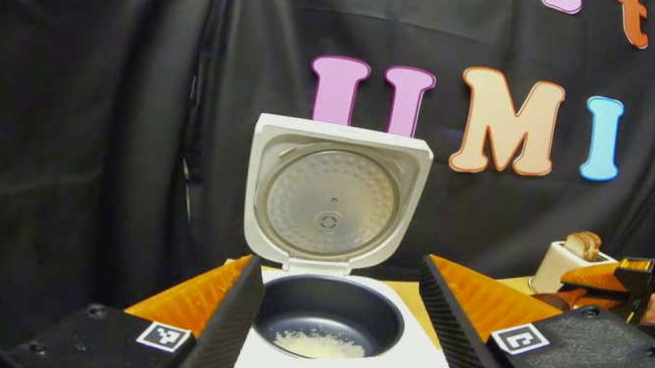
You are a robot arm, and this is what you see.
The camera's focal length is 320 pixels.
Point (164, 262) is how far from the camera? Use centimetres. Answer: approx. 70.8 cm
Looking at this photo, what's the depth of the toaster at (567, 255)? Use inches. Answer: approx. 22.6 in
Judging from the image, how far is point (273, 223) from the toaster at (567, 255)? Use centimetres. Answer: approx. 65.6 cm
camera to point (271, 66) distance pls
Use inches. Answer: approx. 29.0 in
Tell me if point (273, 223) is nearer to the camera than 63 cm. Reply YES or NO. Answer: YES
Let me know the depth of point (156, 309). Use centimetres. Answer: approx. 9.8 cm
